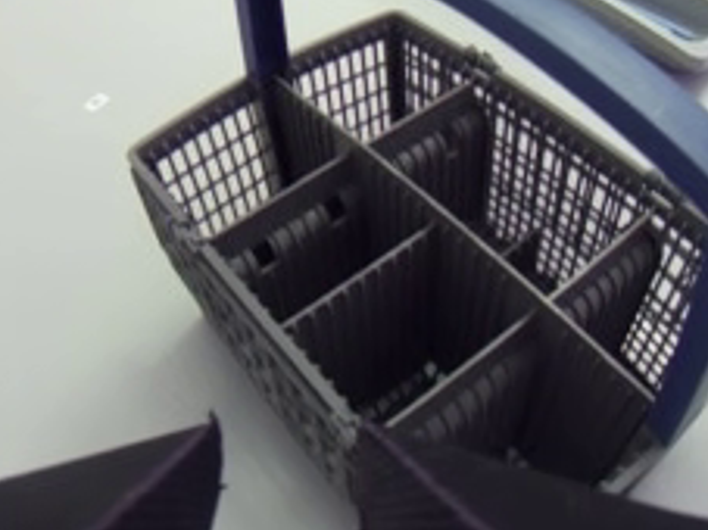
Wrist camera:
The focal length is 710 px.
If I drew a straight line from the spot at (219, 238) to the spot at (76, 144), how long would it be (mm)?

263 mm

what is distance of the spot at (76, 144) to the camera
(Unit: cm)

46.8 cm

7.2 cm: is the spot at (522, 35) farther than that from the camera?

Yes

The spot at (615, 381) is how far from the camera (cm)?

21.0 cm

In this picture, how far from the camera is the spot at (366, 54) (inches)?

13.3 in

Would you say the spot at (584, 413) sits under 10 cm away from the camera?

No

